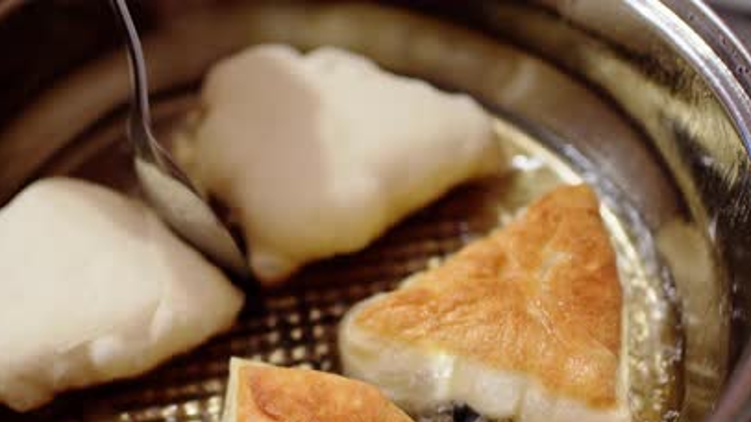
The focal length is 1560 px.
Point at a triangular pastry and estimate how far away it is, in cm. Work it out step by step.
Location: (330, 148)
Opposite edges: (178, 152), (496, 145)
Size in pixels = sqrt((496 - 178)**2 + (152 - 145)**2) = 318 px
Real size ~ 9.2 cm
Depth = focal length * real size / size in pixels = 1560 * 9.2 / 318 = 45.1 cm
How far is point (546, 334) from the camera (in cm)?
40.4
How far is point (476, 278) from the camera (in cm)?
41.8
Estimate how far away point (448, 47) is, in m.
0.49
